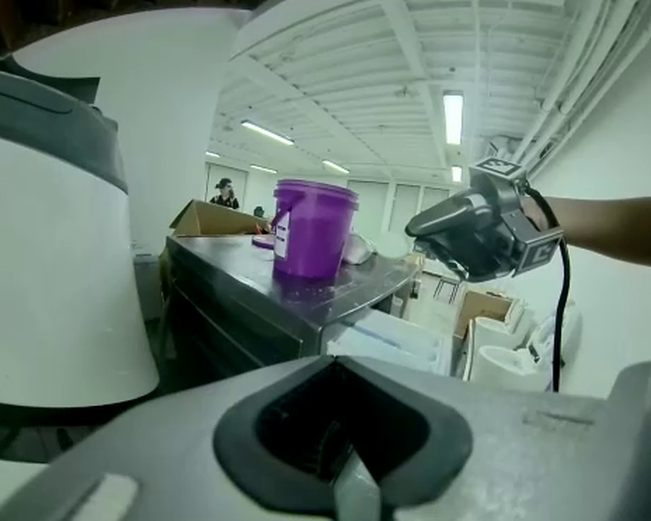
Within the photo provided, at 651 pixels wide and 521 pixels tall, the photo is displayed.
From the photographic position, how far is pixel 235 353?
1.074 feet

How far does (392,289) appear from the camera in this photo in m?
0.379

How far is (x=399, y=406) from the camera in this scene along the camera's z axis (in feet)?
0.216

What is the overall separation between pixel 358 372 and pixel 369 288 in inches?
11.38

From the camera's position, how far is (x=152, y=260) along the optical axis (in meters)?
0.809

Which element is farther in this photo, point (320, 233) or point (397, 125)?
point (397, 125)

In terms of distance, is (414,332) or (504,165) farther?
(414,332)

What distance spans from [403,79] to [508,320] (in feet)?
9.688

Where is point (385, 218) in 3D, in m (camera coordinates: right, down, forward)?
(1.371, -0.966, 4.697)

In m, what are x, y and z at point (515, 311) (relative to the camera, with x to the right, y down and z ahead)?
(2.130, 0.592, 1.872)

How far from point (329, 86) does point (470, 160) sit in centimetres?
284.0

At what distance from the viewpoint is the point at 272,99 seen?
2577mm

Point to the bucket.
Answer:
(314, 229)

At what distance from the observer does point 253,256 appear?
45.7cm

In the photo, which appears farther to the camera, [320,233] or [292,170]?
[292,170]

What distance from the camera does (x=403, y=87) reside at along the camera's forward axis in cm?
160.6

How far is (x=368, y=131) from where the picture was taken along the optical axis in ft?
10.713

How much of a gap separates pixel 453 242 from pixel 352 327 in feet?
0.600
